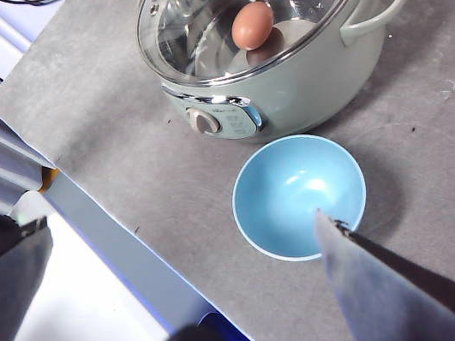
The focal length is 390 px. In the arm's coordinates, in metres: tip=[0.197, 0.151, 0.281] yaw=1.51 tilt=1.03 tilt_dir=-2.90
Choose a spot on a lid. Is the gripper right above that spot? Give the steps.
Lid: at (249, 8)
Spot straight below the gripper: (324, 338)
Gap right in the picture ≈ -0.003 m
Gap up in the picture ≈ 0.321 m
Picture right, in the arm's axes = (cos(yaw), sin(yaw)) = (cos(1.51), sin(1.51)) = (0.061, 0.998)
Picture up, in the arm's axes = (-sin(yaw), cos(yaw)) = (-0.998, 0.061)
Move = gap right × picture right + gap up × picture up = -0.003 × (0.061, 0.998) + 0.321 × (-0.998, 0.061) = (-0.321, 0.017) m
Goal = tip + move = (0.197, 0.151) + (-0.321, 0.017) = (-0.124, 0.168) m
Length of the move = √((-0.321)² + 0.017²) = 0.321 m
Lined up (within 0.02 m)? 0.321 ≥ 0.02, so no
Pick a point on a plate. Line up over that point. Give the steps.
Plate: at (300, 196)
Spot straight below the gripper: (324, 338)
Gap right in the picture ≈ 0.003 m
Gap up in the picture ≈ 0.128 m
Picture right, in the arm's axes = (cos(yaw), sin(yaw)) = (cos(1.51), sin(1.51)) = (0.061, 0.998)
Picture up, in the arm's axes = (-sin(yaw), cos(yaw)) = (-0.998, 0.061)
Move = gap right × picture right + gap up × picture up = 0.003 × (0.061, 0.998) + 0.128 × (-0.998, 0.061) = (-0.128, 0.011) m
Goal = tip + move = (0.197, 0.151) + (-0.128, 0.011) = (0.069, 0.162) m
Length of the move = √((-0.128)² + 0.011²) = 0.128 m
Lined up before moving (within 0.02 m)? 0.128 ≥ 0.02, so no
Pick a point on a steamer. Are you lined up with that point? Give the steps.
Steamer: at (284, 68)
Spot straight below the gripper: (324, 338)
Gap right in the picture ≈ 0.026 m, ignoring height (the point only appears left of the landing spot because of the viewpoint)
Gap up in the picture ≈ 0.189 m
Picture right, in the arm's axes = (cos(yaw), sin(yaw)) = (cos(1.51), sin(1.51)) = (0.061, 0.998)
Picture up, in the arm's axes = (-sin(yaw), cos(yaw)) = (-0.998, 0.061)
Move = gap right × picture right + gap up × picture up = 0.026 × (0.061, 0.998) + 0.189 × (-0.998, 0.061) = (-0.187, 0.037) m
Goal = tip + move = (0.197, 0.151) + (-0.187, 0.037) = (0.010, 0.188) m
Length of the move = √((-0.187)² + 0.037²) = 0.191 m
Lined up (within 0.02 m)? 0.191 ≥ 0.02, so no
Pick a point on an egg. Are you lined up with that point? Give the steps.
Egg: at (254, 25)
Spot straight below the gripper: (324, 338)
Gap right in the picture ≈ -0.002 m
Gap up in the picture ≈ 0.300 m
Picture right, in the arm's axes = (cos(yaw), sin(yaw)) = (cos(1.51), sin(1.51)) = (0.061, 0.998)
Picture up, in the arm's axes = (-sin(yaw), cos(yaw)) = (-0.998, 0.061)
Move = gap right × picture right + gap up × picture up = -0.002 × (0.061, 0.998) + 0.300 × (-0.998, 0.061) = (-0.300, 0.016) m
Goal = tip + move = (0.197, 0.151) + (-0.300, 0.016) = (-0.103, 0.167) m
Length of the move = √((-0.300)² + 0.016²) = 0.300 m
Lined up (within 0.02 m)? 0.300 ≥ 0.02, so no
